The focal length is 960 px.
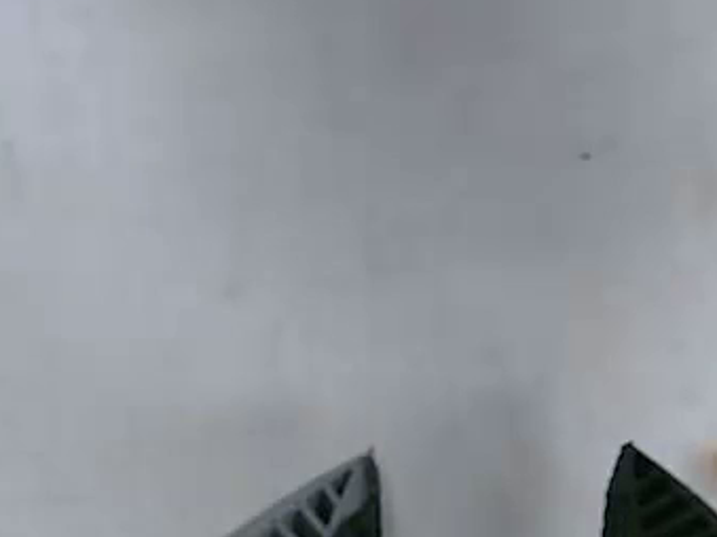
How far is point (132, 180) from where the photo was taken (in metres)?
0.144

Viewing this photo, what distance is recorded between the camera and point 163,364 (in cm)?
14.1

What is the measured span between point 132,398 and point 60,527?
0.021 meters

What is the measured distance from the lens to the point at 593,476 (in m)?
0.134

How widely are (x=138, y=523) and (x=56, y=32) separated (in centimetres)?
7.3

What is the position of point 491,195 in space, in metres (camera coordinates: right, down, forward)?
(0.019, -0.011, 0.139)

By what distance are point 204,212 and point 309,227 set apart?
0.052ft

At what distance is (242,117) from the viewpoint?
144 mm

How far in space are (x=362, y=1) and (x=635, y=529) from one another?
84mm

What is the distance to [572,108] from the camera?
13.9 cm

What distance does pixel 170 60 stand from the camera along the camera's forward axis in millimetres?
146

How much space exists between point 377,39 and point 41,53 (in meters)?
0.050

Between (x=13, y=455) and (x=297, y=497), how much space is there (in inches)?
1.93

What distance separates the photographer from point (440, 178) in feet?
0.459

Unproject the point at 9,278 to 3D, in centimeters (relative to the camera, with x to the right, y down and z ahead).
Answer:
(-5.1, 0.1, 14.5)

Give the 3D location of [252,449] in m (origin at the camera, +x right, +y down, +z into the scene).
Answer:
(-0.015, 0.026, 0.139)

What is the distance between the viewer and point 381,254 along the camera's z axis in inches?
5.50

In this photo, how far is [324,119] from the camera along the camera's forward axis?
14.2 centimetres
